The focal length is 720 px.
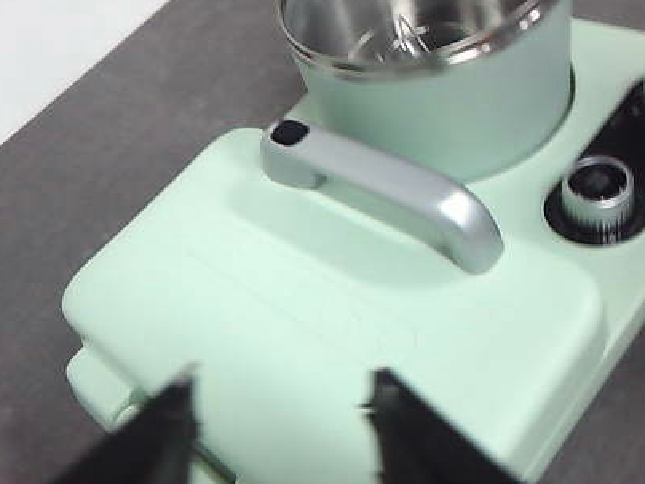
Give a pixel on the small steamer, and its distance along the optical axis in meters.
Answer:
(439, 75), 0.357 meters

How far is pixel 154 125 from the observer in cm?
62.9

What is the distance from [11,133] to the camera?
2.261 ft

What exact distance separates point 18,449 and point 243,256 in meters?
0.207

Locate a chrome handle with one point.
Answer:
(390, 187)

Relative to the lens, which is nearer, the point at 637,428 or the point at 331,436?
the point at 331,436

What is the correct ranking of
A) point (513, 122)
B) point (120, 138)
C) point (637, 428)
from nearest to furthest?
point (637, 428), point (513, 122), point (120, 138)

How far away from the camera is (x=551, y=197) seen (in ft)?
1.275

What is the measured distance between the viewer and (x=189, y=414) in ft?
0.375

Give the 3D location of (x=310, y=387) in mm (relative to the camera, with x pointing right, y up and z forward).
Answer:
(-5, -65, 325)

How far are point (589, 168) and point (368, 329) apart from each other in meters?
0.142

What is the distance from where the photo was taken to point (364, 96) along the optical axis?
0.376 meters

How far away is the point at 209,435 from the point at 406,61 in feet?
0.658

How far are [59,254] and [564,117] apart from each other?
380 mm

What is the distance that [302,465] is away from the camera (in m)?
0.303

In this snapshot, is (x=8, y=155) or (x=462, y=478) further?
(x=8, y=155)

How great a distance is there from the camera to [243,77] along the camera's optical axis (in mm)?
635

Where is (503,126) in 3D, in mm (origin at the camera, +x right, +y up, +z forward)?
(96, 61, 391)

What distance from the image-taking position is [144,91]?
0.666 metres
